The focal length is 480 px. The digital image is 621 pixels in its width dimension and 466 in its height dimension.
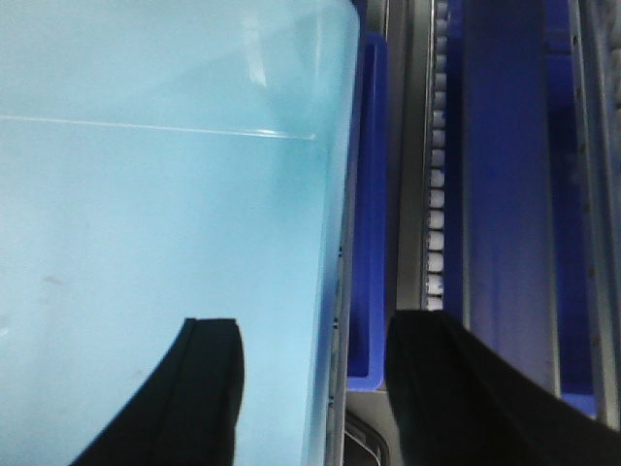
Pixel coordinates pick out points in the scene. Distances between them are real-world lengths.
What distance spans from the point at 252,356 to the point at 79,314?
0.09m

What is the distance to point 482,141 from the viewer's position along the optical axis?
232mm

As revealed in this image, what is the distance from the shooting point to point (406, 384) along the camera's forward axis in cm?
9.9

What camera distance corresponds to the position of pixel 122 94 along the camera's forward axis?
23.2 cm

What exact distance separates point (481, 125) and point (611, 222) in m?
0.07

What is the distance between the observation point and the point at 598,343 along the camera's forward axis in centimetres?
22.3

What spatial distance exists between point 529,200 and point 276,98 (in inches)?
5.00

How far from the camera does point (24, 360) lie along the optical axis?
0.23 m

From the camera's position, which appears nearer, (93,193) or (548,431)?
(548,431)

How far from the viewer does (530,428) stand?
0.247 ft

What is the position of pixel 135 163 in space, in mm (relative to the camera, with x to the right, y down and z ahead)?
(-85, -26, 234)

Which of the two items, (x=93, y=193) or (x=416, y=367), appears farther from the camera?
(x=93, y=193)

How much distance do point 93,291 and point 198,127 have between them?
0.305 ft

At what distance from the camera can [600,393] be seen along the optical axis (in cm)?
22.6

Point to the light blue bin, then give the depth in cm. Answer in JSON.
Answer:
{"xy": [147, 194], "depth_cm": 22.8}

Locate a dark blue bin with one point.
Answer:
[509,194]

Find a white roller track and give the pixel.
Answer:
(437, 194)

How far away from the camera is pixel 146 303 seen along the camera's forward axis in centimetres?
22.3

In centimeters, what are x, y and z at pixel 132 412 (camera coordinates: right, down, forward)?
(-3.0, 3.3, 8.1)
